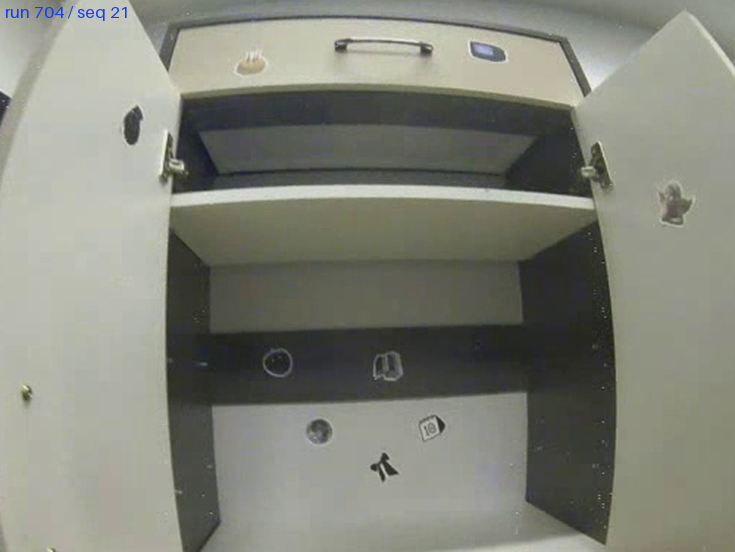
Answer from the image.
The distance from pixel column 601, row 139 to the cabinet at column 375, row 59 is 26 cm.
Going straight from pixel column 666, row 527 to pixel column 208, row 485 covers 53 cm.
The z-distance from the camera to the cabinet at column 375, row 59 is 47 cm.
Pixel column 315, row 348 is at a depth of 63 cm.
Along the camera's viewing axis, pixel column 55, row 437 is 19 cm out.
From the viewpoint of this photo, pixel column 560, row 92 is 49 cm away.
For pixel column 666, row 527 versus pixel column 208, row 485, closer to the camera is pixel column 666, row 527.
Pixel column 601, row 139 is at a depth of 45 cm.
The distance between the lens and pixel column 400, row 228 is 53 cm.
